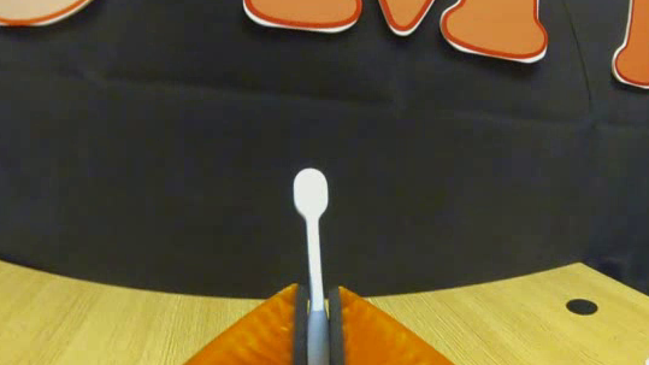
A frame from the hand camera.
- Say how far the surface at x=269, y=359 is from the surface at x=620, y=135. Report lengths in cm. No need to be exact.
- ~66 cm
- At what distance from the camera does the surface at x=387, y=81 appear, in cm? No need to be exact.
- ~41 cm
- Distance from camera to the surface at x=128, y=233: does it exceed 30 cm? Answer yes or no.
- yes
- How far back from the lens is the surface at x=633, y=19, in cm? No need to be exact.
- ~40 cm
